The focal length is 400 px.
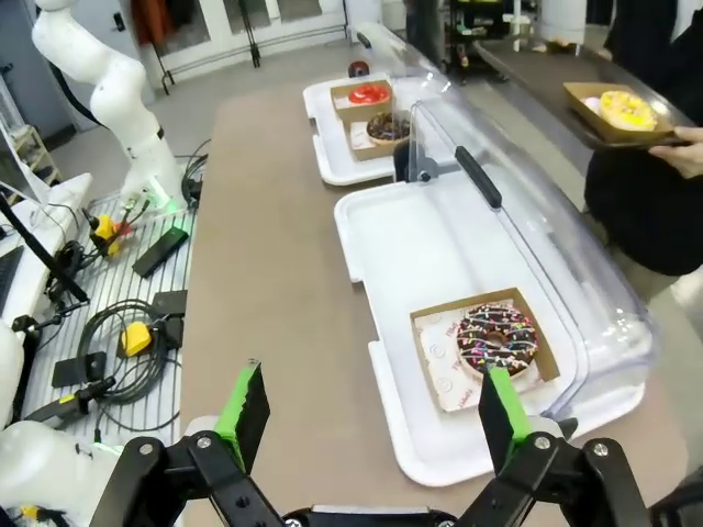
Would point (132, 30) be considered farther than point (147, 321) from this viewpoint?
Yes

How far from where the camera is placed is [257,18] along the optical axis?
11.536 ft

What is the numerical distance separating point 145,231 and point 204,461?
101.2 cm

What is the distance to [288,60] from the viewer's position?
11.692 feet

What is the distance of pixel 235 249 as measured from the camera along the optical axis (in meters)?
0.636

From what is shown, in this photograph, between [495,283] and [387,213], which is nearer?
[495,283]

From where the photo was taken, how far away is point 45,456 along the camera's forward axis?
332mm

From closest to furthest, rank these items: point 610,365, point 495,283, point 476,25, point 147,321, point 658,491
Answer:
point 610,365 → point 658,491 → point 495,283 → point 147,321 → point 476,25

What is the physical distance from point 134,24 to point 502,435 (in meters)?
4.494

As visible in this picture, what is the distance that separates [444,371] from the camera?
0.443 m

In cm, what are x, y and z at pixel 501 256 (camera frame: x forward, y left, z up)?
(54.2, -21.3, 2.4)

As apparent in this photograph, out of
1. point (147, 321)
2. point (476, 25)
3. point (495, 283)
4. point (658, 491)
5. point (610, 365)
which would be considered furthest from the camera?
point (476, 25)

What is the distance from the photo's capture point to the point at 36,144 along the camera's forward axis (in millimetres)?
2726

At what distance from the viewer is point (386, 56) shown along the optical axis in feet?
2.161

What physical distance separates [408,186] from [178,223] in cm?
61.8

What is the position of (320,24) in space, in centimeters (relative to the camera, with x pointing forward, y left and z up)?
(372.0, 34.9, 269.1)

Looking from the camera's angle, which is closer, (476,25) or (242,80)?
(476,25)

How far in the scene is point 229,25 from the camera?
11.461 ft

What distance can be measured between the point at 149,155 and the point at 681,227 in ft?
3.809

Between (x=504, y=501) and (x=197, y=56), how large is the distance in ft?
15.166

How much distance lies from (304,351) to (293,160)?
437 millimetres

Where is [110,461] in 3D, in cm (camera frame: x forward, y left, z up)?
(46.6, 35.9, -28.0)

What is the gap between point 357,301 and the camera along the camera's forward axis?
535 mm
